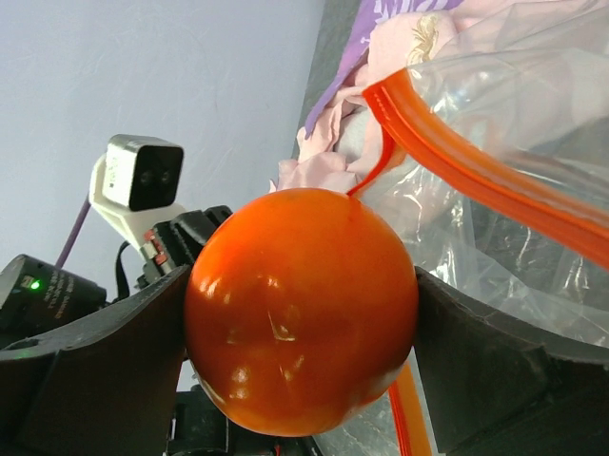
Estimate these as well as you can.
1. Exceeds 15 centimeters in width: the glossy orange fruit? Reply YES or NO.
NO.
